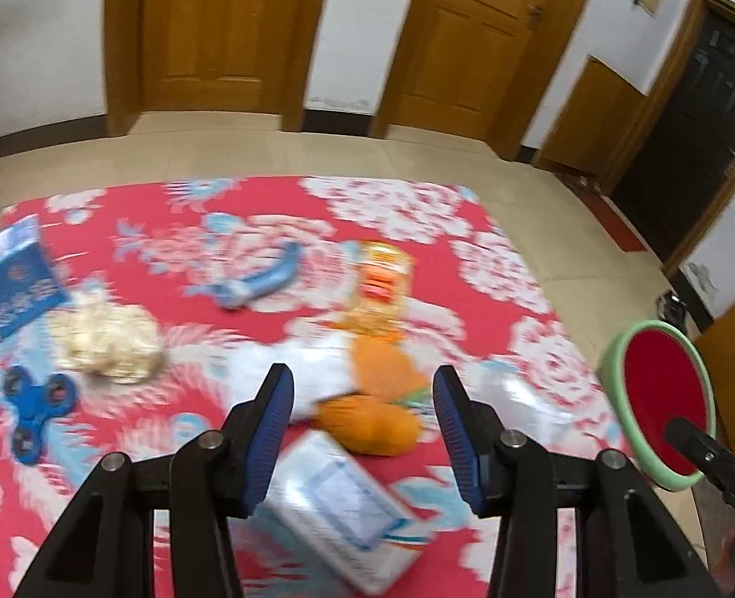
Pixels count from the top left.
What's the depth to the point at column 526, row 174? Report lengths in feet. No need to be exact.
6

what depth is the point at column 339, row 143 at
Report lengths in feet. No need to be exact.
5

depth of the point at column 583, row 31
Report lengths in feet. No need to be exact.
4

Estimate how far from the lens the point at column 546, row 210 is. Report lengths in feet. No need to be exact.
6

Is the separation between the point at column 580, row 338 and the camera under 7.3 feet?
yes

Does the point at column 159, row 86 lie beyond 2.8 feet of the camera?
yes

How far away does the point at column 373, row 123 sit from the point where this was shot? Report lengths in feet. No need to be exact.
5

